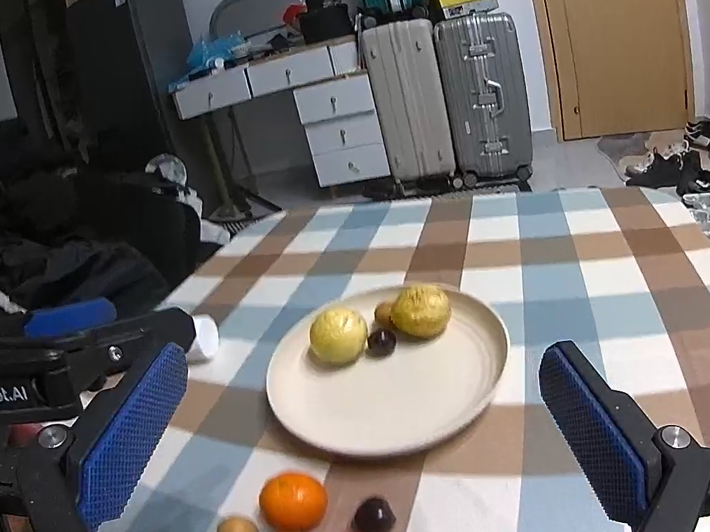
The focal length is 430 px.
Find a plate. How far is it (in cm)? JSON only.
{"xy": [407, 401], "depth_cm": 31.1}
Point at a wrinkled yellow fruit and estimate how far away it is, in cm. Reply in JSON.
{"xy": [422, 310], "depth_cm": 35.5}
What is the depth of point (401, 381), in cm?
33.2
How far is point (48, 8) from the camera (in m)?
1.81
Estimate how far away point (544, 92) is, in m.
2.10
